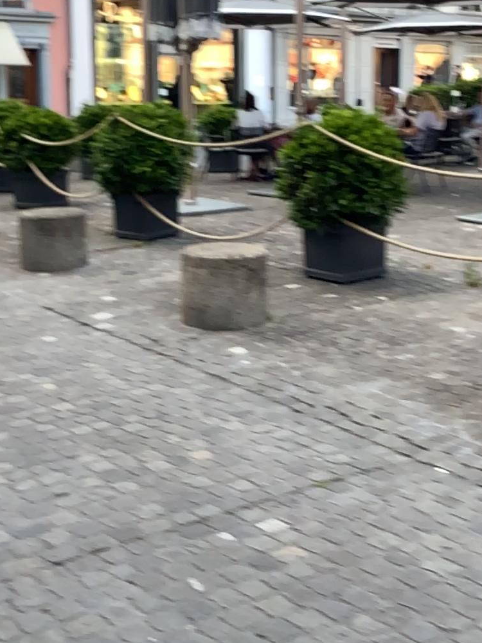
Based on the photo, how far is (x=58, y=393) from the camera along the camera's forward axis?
453 centimetres

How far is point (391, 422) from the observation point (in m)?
4.22

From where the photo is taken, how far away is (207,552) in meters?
3.01

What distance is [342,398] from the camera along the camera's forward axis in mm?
4550

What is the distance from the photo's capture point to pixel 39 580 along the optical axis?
284 centimetres

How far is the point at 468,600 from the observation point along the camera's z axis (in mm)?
2746

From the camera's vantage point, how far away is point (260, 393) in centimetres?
461

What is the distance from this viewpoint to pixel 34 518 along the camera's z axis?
322 centimetres

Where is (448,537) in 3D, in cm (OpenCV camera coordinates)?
(62, 64, 313)

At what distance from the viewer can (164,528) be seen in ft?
10.4
